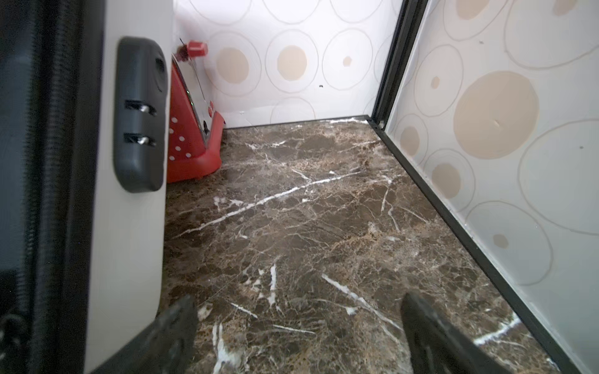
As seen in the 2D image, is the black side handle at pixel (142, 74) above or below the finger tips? In the 2D image, the black side handle at pixel (142, 74) is above the finger tips.
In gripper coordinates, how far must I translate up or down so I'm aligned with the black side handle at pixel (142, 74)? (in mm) Shift 87 mm up.
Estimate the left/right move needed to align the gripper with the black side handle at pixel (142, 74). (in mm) That's 82 mm left.
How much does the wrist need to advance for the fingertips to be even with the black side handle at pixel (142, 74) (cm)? Still 5.8 cm.
